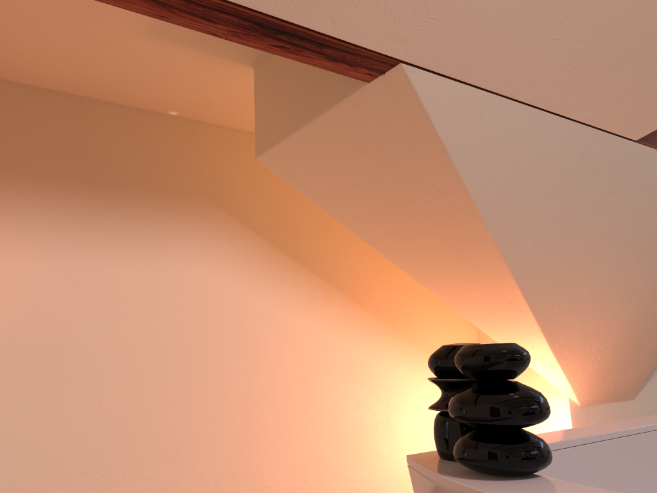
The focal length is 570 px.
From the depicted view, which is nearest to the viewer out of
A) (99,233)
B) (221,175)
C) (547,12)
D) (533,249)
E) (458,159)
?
(547,12)

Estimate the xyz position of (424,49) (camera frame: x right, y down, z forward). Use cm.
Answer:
(24, -54, 141)

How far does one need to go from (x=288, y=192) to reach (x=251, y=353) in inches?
31.6

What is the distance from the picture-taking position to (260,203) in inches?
105

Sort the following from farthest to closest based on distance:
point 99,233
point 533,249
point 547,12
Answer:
point 99,233, point 533,249, point 547,12

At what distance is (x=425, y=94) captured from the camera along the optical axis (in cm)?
149

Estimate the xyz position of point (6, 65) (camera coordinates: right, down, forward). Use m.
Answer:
(-1.17, -0.74, 2.06)

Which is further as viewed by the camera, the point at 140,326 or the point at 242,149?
the point at 242,149

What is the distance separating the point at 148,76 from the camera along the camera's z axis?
218cm

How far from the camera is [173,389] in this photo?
7.53ft

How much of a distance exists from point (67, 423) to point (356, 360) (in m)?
1.33

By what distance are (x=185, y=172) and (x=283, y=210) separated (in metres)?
0.50

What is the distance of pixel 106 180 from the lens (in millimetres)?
2288

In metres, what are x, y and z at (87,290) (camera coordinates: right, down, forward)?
(-0.92, 0.08, 2.17)

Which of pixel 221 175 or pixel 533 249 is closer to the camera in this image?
pixel 533 249

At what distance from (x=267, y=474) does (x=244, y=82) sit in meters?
1.65

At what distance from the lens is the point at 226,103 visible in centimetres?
242

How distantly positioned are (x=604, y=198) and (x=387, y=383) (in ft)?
4.51

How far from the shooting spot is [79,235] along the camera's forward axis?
2188mm

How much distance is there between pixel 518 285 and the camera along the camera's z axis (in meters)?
2.10

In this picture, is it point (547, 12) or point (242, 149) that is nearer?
point (547, 12)

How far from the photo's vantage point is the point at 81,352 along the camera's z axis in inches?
83.6

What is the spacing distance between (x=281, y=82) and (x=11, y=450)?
1.57 metres
